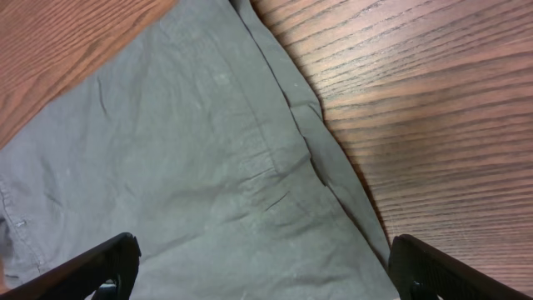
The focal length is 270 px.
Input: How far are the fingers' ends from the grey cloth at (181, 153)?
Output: 19.4cm
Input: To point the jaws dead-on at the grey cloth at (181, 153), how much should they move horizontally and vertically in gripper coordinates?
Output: left by 8.3cm, down by 4.5cm
